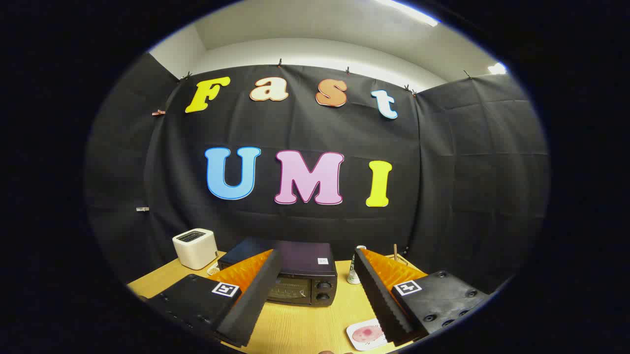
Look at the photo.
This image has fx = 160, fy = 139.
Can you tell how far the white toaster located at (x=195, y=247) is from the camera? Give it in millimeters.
Depth: 437mm.
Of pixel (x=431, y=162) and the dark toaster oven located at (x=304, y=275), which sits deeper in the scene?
Pixel (x=431, y=162), I'd say.
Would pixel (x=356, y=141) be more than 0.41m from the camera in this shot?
Yes
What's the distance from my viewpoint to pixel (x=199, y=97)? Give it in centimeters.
70.1cm or so.
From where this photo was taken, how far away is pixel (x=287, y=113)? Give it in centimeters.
About 84.3cm.
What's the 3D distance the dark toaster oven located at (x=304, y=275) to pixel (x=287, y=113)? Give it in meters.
Close to 0.894m.
